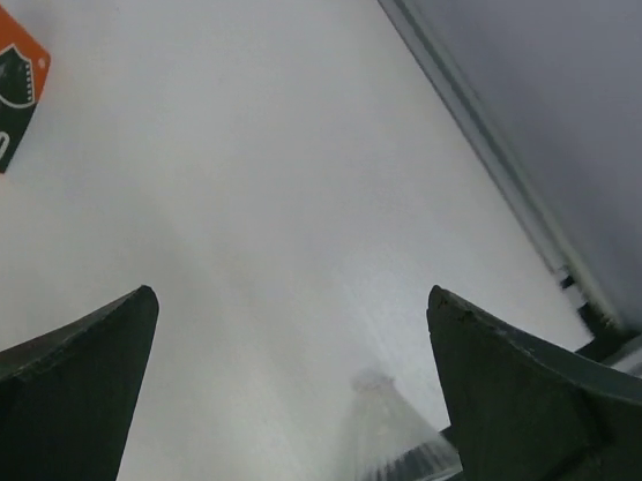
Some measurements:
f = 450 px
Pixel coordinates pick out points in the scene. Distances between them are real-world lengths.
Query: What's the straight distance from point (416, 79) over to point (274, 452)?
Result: roughly 14.7 inches
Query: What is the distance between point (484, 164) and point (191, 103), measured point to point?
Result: 11.5 inches
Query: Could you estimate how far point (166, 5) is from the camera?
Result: That's 17.8 inches.
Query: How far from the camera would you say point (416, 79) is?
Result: Roughly 17.7 inches.
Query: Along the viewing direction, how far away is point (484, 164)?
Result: Its depth is about 17.3 inches.
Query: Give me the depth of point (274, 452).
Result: Approximately 15.3 inches.
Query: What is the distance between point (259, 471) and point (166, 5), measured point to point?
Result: It's about 18.0 inches.
